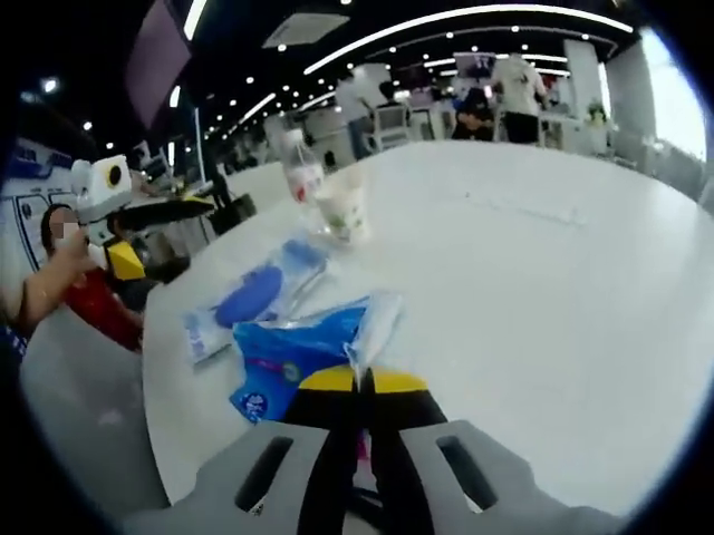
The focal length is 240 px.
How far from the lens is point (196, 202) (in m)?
0.238

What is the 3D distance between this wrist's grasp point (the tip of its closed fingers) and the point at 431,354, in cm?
6.1

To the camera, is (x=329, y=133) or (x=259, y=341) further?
(x=329, y=133)

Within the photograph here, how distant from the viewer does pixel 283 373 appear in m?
0.139

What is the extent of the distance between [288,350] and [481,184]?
0.443 m

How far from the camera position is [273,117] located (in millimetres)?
3970

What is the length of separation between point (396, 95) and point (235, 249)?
11.054ft

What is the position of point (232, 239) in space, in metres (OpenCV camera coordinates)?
(-0.312, -0.058, 0.512)

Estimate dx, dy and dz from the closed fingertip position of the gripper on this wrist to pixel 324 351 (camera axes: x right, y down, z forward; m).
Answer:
(-0.033, -0.003, 0.004)

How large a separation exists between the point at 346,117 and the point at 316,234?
3347 millimetres

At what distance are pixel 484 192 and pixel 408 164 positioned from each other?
1.054 ft

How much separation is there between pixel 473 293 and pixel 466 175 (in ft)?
1.203

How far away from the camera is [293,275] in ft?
0.913

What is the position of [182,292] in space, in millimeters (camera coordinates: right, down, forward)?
(-350, 58, 364)

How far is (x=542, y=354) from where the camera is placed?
132 millimetres

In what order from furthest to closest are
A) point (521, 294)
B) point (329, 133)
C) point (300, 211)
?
point (329, 133) → point (300, 211) → point (521, 294)

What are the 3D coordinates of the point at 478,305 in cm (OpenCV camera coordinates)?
(10.5, 3.8, 19.2)

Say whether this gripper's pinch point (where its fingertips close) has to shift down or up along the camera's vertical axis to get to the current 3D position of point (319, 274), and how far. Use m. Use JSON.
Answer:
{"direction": "up", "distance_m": 0.042}

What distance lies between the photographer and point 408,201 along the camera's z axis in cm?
41.2

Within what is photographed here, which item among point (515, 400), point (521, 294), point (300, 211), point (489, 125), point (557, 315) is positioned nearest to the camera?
point (515, 400)

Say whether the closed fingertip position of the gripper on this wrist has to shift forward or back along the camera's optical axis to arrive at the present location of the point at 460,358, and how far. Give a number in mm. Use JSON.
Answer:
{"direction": "forward", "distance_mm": 30}

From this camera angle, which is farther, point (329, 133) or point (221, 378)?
point (329, 133)

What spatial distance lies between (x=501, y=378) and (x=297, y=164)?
0.357 metres

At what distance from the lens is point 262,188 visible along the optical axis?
75.05 inches

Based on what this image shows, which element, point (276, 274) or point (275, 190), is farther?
point (275, 190)

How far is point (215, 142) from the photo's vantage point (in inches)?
143.01

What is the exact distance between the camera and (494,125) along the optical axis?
1782mm
